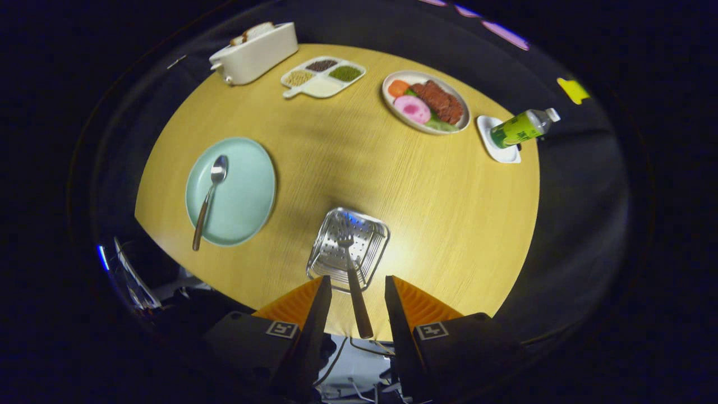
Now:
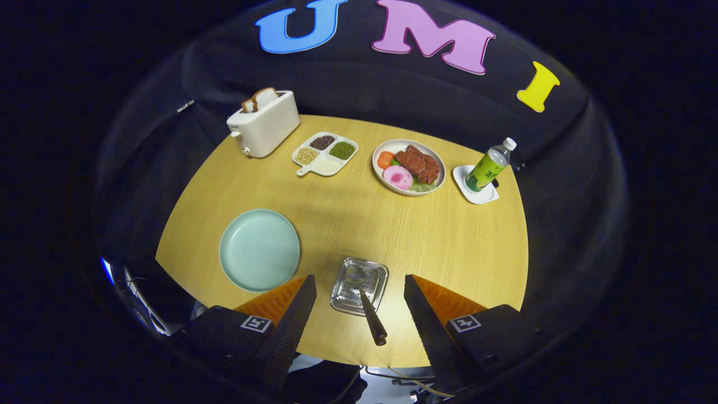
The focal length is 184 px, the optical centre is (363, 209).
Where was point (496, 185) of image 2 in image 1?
[519, 148]
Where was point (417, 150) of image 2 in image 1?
[439, 86]
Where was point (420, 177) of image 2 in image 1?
[441, 114]
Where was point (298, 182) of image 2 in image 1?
[284, 105]
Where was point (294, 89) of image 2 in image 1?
[296, 20]
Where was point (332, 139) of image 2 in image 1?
[334, 63]
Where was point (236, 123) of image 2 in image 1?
[219, 56]
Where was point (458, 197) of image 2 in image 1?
[479, 148]
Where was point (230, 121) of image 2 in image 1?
[213, 56]
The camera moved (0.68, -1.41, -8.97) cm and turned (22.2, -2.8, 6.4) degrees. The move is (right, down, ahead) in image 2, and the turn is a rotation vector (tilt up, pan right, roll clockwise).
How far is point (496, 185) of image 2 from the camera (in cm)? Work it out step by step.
In image 1: (519, 148)
Lens distortion: too large to triangulate
Estimated depth ≈ 47.1 cm
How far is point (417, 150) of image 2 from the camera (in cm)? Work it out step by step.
In image 1: (439, 86)
Lens distortion: too large to triangulate
Estimated depth ≈ 49.4 cm
